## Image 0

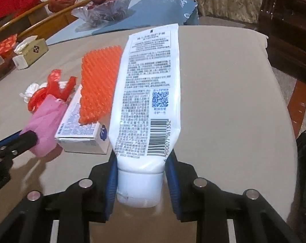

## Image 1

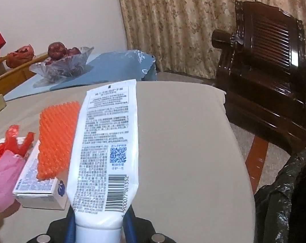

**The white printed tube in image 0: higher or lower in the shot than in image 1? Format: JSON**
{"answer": "higher"}

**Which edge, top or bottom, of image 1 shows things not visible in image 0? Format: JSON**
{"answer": "top"}

